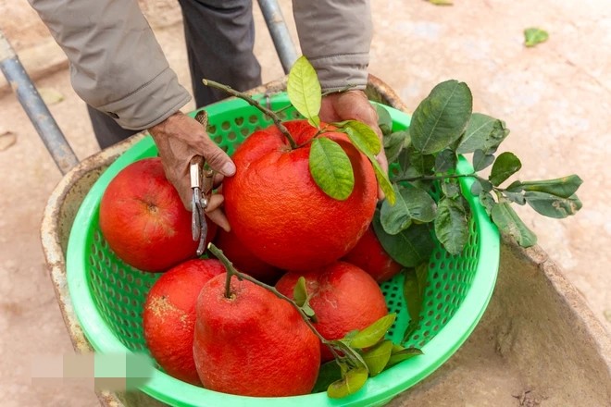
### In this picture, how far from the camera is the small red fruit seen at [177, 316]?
about 125.9 cm

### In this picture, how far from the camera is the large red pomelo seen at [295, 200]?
about 118.7 cm

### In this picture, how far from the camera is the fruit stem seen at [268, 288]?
about 113.1 cm

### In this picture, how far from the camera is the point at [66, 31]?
about 124.7 cm

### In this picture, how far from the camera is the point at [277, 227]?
about 120.1 cm

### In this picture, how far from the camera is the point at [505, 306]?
about 148.0 cm

